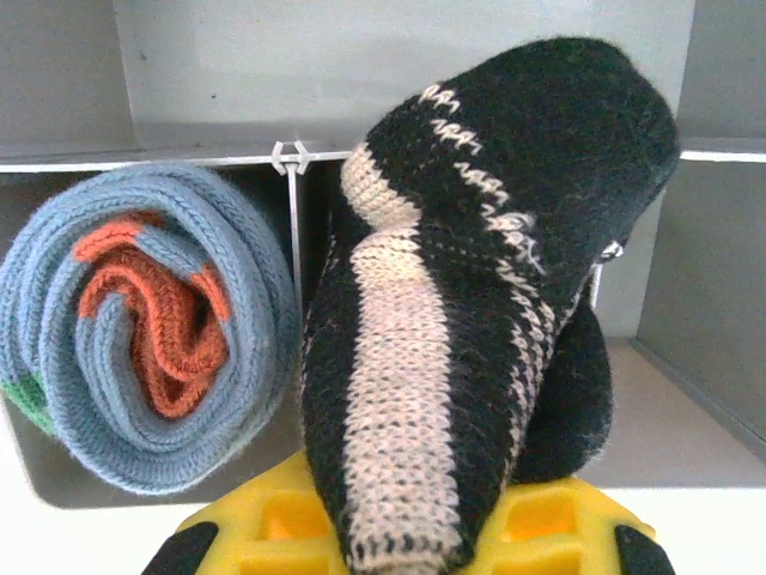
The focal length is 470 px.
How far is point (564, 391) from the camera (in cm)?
8.0
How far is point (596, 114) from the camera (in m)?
0.072
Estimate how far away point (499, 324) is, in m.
0.069
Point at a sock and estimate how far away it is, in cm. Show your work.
Pixel: (493, 186)
Endpoints: (328, 513), (575, 38)
Apparent size = sqrt((575 - 328)^2 + (513 - 38)^2) = 535 px
Real size ≈ 8.0 cm
Distance from the camera = focal length * real size / apparent size = 470 * 8.0 / 535 = 7.0 cm
